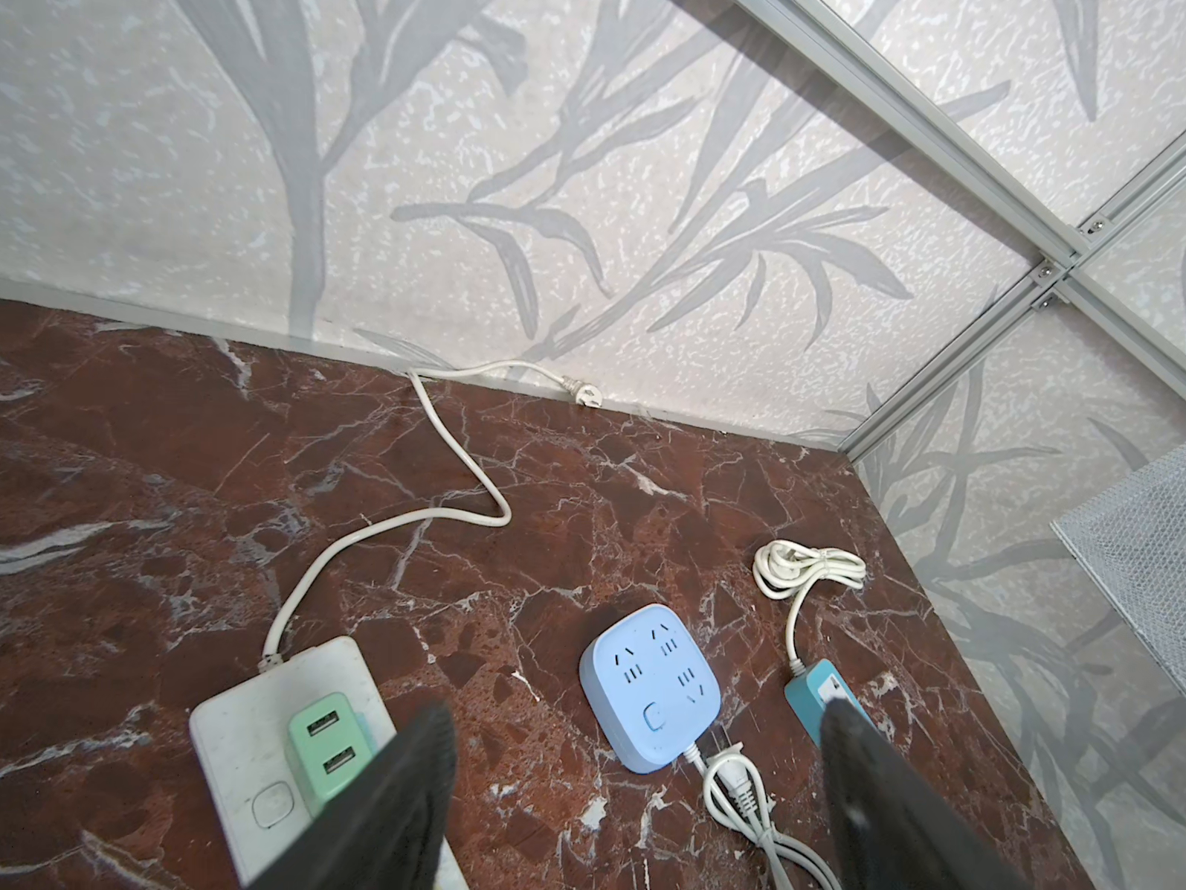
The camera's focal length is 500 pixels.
Horizontally in the camera view, the space between the light green plug and the blue square socket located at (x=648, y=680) lies on which side of the blue square socket, right or left? -> left
If the camera faces along -z, as in OpenGL, which would have the larger z coordinate, the blue square socket or the light green plug? -> the light green plug
If a hook dragged the light green plug horizontally until it reached the nearer side edge of the picture, would it move left or right? -> left
Would the light green plug need a longer hook than the blue square socket to pull it in to the camera? -> no
